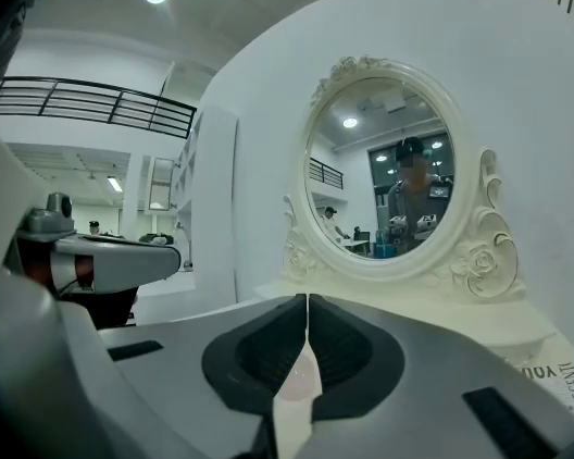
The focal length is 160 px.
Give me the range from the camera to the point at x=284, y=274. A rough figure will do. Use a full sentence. The z-distance from the camera to the point at x=284, y=274 is 61cm.
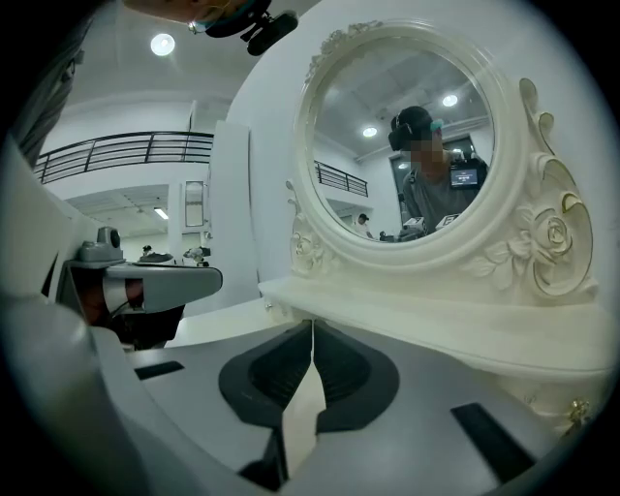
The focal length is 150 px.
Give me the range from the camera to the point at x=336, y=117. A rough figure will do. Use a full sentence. The z-distance from the camera to the point at x=336, y=117 is 32cm.
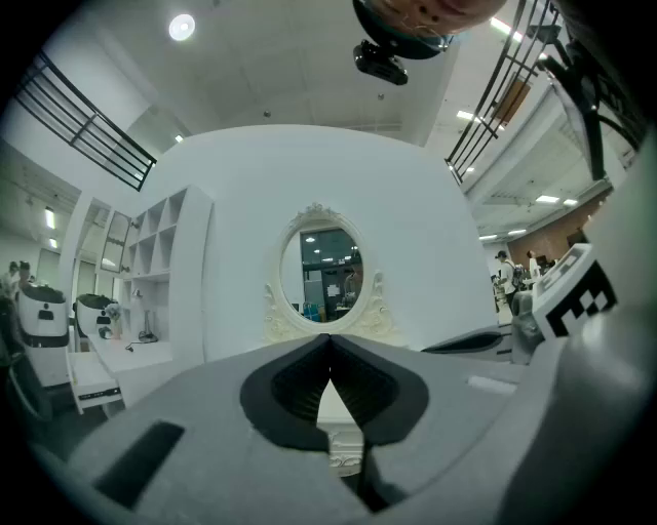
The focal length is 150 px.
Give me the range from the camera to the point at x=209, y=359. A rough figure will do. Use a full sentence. The z-distance from the camera to the point at x=209, y=359 is 77cm.
